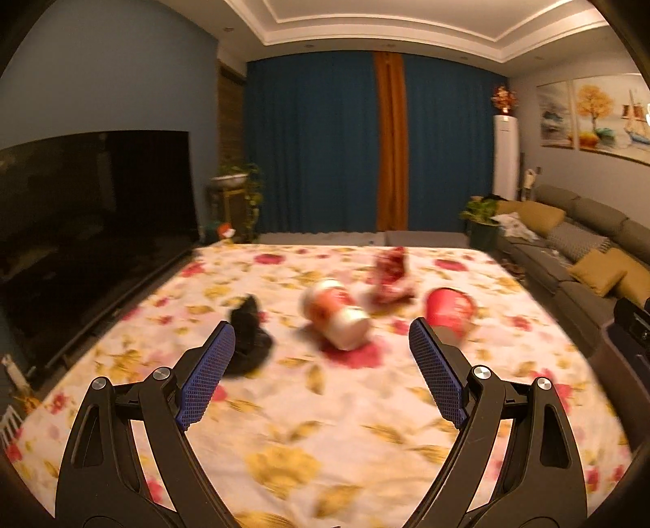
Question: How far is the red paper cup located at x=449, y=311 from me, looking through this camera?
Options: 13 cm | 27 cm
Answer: 27 cm

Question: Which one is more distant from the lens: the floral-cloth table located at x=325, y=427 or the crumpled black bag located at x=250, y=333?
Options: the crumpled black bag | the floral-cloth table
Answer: the crumpled black bag

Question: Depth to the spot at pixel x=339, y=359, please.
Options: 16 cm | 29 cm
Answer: 29 cm

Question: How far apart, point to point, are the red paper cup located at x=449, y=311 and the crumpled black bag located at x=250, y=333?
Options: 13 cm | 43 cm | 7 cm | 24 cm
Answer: 24 cm

